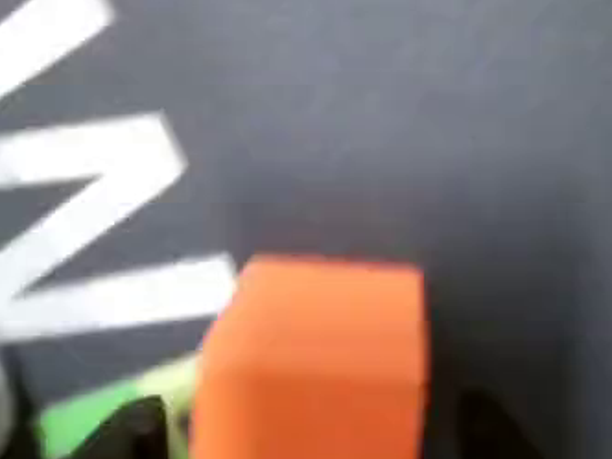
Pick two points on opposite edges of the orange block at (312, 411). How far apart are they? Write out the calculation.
True span: about 2.5 cm
Endpoints: (193, 404), (425, 419)
Span in the image = sqrt((425 - 193)^2 + (419 - 404)^2) = 232 px
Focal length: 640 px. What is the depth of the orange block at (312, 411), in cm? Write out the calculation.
Distance = focal length * true span / span in the image = 640 * 2.5 / 232 = 6.9 cm
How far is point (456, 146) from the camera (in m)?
0.088
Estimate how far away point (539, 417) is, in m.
0.100
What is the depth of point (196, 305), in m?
0.096
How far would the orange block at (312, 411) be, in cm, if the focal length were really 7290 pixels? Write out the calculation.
Distance = focal length * true span / span in the image = 7290 * 2.5 / 232 = 78.6 cm
